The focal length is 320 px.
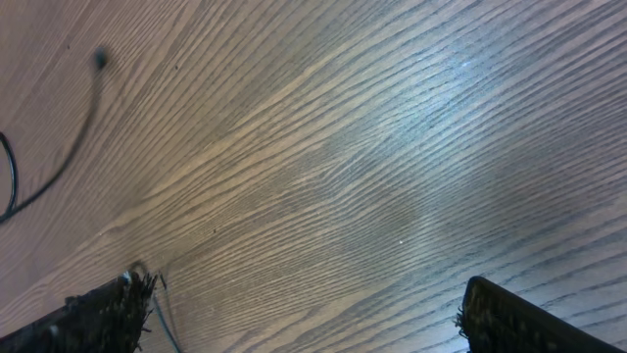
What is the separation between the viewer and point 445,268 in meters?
0.21

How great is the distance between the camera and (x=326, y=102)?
9.12 inches

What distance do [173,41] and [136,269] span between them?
0.24 m

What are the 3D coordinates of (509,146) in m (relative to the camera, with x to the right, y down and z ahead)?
(0.117, -0.017, 0.185)

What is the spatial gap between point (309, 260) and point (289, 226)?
3.0cm

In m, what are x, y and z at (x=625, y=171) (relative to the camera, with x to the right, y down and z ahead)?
(0.163, -0.002, 0.164)

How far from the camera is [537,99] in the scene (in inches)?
6.96

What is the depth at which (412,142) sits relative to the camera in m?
0.21

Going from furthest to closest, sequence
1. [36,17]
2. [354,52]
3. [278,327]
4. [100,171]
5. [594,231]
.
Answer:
[36,17] > [100,171] > [278,327] > [354,52] > [594,231]

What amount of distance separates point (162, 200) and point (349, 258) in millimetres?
200

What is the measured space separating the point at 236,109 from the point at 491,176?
19.6cm

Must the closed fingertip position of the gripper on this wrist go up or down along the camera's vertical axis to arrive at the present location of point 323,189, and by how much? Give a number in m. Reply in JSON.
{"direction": "up", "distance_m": 0.024}

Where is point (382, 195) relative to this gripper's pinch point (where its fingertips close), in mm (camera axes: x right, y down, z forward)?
(50, -21, 126)

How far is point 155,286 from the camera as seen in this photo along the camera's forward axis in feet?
1.10

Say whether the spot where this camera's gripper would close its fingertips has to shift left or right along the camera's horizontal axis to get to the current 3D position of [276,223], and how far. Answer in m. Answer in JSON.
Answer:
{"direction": "left", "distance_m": 0.028}

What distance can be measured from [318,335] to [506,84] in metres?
0.22

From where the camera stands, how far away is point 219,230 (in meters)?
0.29

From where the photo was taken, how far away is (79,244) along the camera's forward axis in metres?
0.39

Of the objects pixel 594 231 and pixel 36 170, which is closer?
pixel 594 231

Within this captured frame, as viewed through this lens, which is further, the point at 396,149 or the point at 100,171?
the point at 100,171

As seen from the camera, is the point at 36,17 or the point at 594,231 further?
the point at 36,17

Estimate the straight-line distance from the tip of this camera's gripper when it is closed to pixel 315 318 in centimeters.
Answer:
17.8

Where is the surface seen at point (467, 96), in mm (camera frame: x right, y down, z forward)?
(95, -48, 192)

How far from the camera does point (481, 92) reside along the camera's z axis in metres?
0.19

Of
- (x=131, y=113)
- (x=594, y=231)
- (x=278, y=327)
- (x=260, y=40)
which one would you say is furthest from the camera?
(x=131, y=113)

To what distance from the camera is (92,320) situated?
72mm

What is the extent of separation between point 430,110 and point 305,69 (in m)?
0.10
